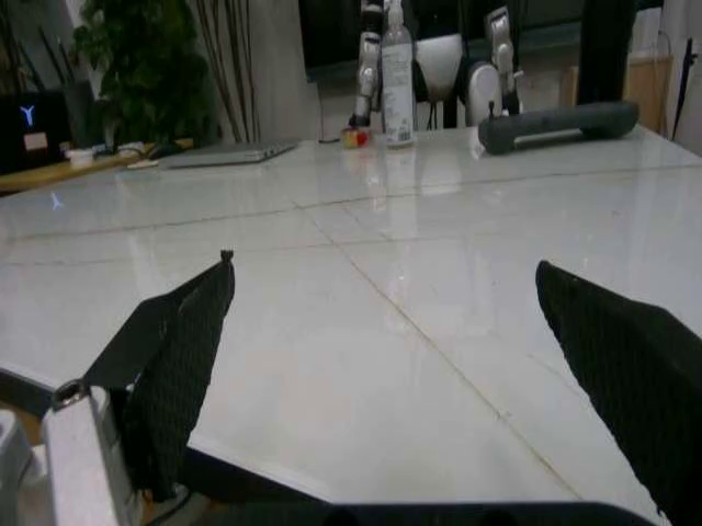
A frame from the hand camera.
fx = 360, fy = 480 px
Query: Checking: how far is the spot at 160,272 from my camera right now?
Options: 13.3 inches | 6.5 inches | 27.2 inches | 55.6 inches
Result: 13.3 inches
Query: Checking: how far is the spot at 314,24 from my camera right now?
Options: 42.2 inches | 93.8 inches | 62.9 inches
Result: 93.8 inches
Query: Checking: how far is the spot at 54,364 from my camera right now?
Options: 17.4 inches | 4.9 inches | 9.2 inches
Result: 9.2 inches
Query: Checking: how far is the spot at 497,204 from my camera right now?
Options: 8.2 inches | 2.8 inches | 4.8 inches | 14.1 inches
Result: 14.1 inches
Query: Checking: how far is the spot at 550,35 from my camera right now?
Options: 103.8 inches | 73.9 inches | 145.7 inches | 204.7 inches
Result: 73.9 inches
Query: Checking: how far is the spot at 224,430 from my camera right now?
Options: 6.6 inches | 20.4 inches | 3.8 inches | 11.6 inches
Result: 6.6 inches
